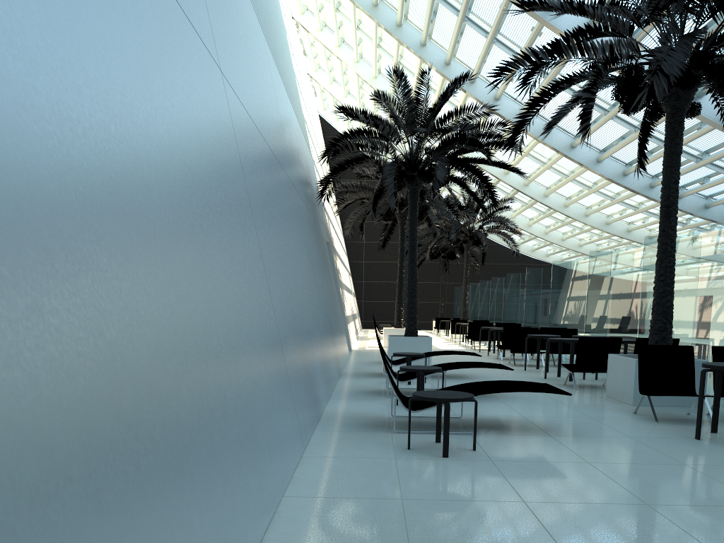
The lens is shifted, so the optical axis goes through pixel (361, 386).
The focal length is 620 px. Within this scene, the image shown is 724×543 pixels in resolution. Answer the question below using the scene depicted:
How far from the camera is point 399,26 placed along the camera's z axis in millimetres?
19379

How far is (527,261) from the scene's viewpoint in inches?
1520

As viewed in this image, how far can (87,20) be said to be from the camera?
2325mm

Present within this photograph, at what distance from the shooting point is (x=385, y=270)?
38.8 m

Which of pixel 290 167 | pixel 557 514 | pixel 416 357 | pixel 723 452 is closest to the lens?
pixel 557 514

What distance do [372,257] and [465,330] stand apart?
52.6ft

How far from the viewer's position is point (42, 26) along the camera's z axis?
193 cm

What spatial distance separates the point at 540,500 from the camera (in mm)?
4162

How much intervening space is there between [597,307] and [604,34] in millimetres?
6362

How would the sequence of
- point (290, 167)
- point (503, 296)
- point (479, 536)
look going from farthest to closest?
point (503, 296)
point (290, 167)
point (479, 536)

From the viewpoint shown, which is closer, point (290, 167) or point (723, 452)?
point (723, 452)

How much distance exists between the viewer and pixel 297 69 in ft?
66.1

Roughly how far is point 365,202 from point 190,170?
1704 centimetres

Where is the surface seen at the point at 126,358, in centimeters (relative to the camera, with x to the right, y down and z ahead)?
(-79, -9, 207)

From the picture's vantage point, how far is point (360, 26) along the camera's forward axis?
895 inches

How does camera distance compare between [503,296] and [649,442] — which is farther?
[503,296]

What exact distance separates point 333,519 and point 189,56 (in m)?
3.10

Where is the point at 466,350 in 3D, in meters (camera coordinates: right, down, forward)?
(3.36, -1.16, 19.89)

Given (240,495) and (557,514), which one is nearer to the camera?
(240,495)

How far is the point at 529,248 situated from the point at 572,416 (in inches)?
1282

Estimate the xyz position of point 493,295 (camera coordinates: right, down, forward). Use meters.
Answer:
(5.36, -3.69, 25.19)

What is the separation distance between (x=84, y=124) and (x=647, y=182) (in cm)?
2122

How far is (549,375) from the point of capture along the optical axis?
12372mm
